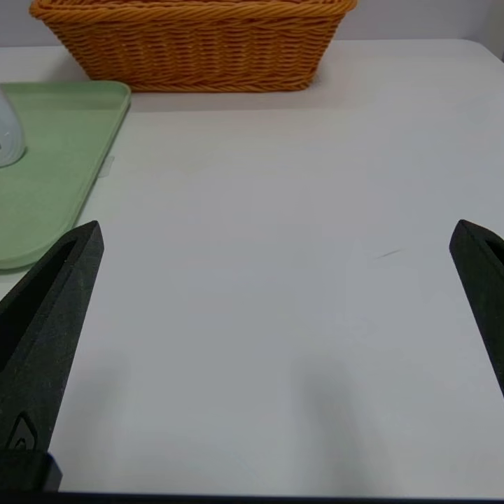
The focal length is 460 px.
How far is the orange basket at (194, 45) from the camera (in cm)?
42.7
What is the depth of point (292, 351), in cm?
22.1
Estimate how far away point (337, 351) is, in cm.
22.1
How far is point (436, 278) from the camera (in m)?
0.256
